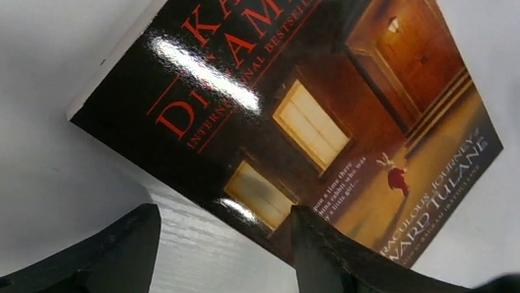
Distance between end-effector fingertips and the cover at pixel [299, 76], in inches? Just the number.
2.3
